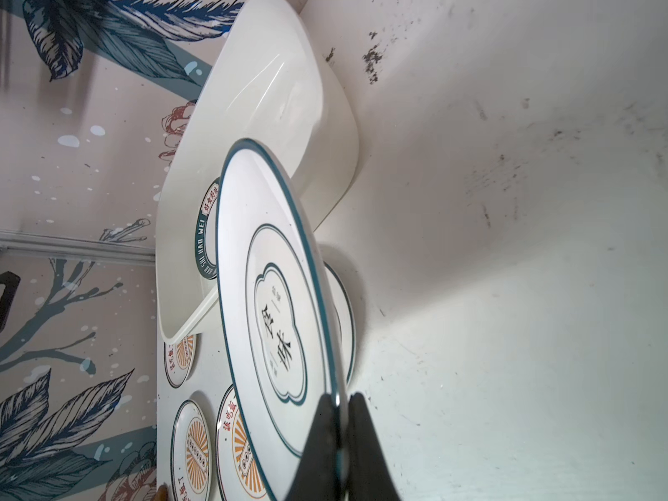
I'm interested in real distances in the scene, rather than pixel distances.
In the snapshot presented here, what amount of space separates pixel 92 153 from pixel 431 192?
0.71 metres

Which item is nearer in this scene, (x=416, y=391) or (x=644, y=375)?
(x=644, y=375)

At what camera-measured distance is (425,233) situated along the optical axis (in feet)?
0.84

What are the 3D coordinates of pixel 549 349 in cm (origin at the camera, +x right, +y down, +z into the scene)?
(14.5, 6.2, 18.6)

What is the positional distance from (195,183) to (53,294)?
51.3 centimetres

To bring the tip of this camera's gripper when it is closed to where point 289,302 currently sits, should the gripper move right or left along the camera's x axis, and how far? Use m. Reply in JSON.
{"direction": "left", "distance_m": 0.024}

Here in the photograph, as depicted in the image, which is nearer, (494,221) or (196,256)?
(494,221)

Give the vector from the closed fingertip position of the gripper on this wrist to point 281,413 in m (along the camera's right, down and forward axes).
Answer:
(-0.032, 0.039, 0.069)

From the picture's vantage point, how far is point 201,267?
566mm

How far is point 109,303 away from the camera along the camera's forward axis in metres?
0.81

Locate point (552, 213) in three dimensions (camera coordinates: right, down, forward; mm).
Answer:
(153, -24, 192)

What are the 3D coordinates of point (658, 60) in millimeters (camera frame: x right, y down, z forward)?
(197, -108, 163)

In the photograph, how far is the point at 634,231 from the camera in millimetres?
163

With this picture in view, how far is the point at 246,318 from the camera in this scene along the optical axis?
0.20 metres

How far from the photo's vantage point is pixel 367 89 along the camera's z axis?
32.1 centimetres

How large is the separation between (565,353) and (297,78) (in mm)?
448

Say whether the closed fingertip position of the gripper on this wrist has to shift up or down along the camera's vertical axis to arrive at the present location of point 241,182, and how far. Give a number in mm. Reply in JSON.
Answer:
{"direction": "up", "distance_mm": 86}

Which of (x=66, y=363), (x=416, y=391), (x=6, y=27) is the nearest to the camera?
(x=416, y=391)

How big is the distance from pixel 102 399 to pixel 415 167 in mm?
893

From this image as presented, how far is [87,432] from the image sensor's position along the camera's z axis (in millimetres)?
674

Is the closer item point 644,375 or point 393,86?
point 644,375

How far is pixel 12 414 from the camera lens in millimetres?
617

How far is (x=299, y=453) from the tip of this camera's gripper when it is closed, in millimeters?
73

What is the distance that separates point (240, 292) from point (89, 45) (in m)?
0.53

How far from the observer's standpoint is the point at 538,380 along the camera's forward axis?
0.617 feet

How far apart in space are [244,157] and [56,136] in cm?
66.2

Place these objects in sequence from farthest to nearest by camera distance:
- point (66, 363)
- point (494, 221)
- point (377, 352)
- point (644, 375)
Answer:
point (66, 363) → point (377, 352) → point (494, 221) → point (644, 375)
